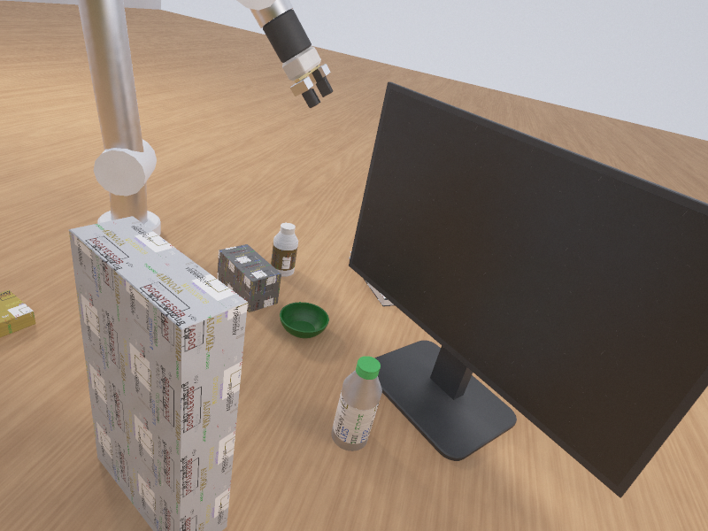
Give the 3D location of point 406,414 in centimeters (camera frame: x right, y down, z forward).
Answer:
(8.0, 22.6, 70.8)

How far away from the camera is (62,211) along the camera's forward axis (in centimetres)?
104.5

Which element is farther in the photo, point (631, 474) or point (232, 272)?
point (232, 272)

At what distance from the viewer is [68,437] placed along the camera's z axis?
579 mm

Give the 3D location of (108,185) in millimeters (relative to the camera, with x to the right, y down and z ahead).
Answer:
(-479, -156, 910)

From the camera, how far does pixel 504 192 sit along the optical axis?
23.63 inches

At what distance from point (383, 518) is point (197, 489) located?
9.56 inches

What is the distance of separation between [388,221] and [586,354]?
0.365 m

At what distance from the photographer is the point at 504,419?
0.735 meters

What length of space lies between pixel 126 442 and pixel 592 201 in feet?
1.828

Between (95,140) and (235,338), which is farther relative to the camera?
(95,140)

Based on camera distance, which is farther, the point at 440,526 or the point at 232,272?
the point at 232,272

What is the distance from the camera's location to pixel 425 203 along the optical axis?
2.338 feet

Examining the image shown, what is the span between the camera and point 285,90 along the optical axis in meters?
2.683

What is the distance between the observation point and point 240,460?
59.7cm

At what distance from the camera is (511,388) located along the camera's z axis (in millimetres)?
645

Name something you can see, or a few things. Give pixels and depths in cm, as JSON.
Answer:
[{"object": "box", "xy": [160, 372], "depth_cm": 37.2}, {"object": "bowl", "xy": [303, 319], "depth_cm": 86.5}, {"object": "bottle", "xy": [285, 250], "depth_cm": 95.6}, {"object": "monitor", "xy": [532, 288], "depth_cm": 59.3}]

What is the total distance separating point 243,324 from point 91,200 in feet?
3.071
